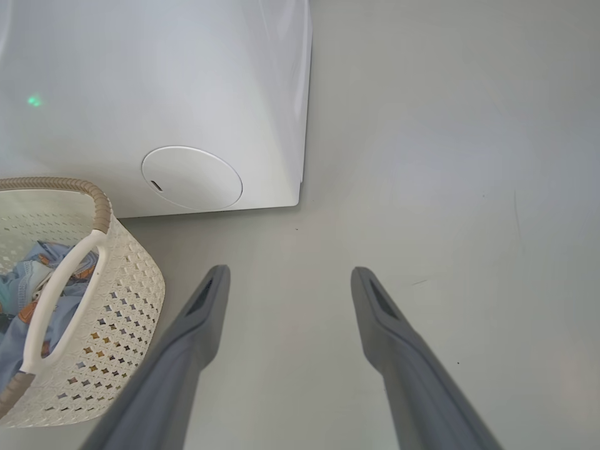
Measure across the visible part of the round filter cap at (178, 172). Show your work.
Actual size: about 10.1 cm
Edge pixels: (144, 158), (239, 198)
Size in pixels = sqrt((239 - 144)^2 + (198 - 158)^2) = 103 px
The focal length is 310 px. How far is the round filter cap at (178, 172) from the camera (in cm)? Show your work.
Depth = focal length * actual size / size in pixels = 310 * 10.1 / 103 = 30.4 cm
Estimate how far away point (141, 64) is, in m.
0.212
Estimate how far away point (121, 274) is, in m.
0.270
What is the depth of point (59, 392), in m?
0.217
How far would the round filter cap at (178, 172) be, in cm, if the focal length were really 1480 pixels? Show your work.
Depth = focal length * actual size / size in pixels = 1480 * 10.1 / 103 = 145.1 cm
